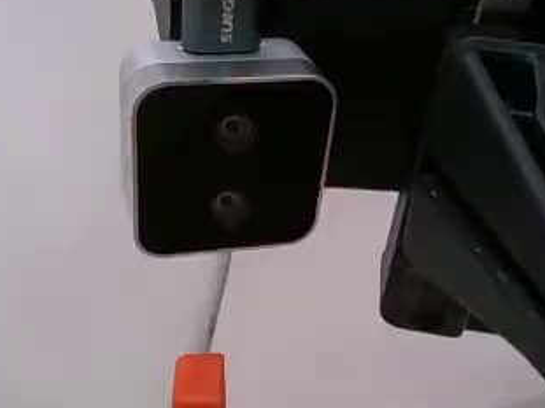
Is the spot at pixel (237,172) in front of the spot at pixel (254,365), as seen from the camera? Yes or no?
yes

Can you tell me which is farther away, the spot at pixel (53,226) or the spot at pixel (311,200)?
the spot at pixel (53,226)

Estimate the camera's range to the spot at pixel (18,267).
~54.5 cm

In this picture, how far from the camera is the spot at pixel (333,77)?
~15.8 cm

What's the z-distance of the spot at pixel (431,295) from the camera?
~16.2 cm

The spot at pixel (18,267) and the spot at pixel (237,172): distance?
~45.0 cm

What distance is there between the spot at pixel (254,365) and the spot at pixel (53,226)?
~25.2 cm

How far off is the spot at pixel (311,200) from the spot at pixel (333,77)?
~2.8 cm

